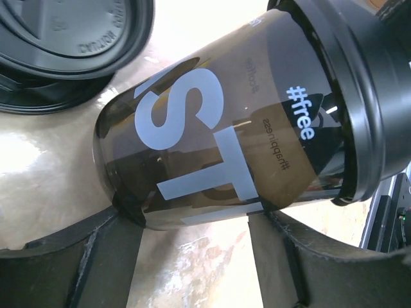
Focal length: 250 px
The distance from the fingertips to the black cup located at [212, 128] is 3.0 inches.
